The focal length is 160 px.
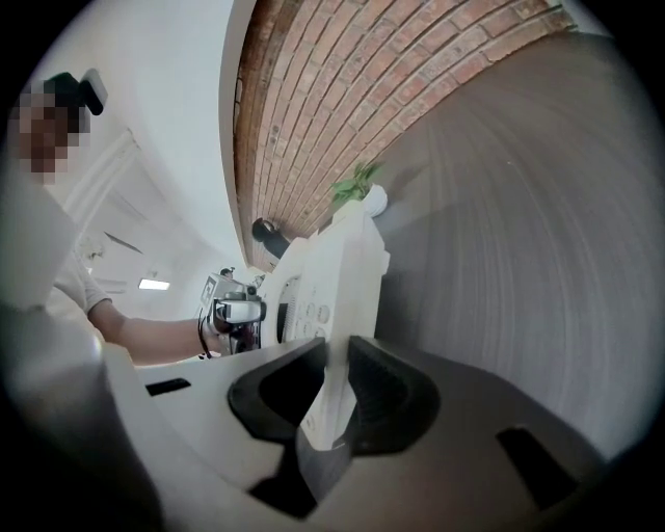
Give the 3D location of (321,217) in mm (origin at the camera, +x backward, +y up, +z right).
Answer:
(-1068, 309, -102)

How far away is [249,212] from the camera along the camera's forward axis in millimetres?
1410

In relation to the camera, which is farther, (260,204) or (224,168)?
(260,204)

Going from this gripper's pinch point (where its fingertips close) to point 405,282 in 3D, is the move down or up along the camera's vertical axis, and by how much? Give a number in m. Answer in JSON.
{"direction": "up", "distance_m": 0.032}

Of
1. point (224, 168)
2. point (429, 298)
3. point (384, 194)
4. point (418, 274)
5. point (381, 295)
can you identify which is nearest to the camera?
point (429, 298)

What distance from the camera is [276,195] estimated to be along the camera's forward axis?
102.5cm

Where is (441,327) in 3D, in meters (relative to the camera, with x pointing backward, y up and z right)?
(-0.100, -0.050, 0.079)

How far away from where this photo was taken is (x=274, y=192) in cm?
100.0

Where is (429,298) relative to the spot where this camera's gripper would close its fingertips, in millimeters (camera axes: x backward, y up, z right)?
(-14, 22, 86)

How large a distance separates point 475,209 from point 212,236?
3344 mm

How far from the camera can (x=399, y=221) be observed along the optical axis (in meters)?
0.212

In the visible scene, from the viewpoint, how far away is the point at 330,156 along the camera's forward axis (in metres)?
0.624

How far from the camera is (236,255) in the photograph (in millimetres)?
2922

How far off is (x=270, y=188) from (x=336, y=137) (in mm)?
629

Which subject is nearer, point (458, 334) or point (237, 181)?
point (458, 334)

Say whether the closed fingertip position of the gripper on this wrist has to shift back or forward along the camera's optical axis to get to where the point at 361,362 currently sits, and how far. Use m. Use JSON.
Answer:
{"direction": "back", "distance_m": 0.019}

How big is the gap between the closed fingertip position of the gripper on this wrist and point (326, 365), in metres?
0.023

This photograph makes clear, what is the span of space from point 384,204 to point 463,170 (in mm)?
135

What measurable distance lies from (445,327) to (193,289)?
4.976 m

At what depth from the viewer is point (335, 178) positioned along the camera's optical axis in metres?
0.727

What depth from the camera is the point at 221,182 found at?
84.7cm

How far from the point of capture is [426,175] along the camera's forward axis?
206 mm

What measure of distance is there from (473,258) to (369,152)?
62.2 cm

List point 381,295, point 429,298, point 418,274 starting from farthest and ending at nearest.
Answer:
point 381,295 → point 418,274 → point 429,298

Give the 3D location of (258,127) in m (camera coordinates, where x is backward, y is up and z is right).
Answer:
(-0.572, 0.650, -0.377)

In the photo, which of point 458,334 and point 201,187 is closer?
point 458,334

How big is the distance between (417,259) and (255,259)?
3.520 metres
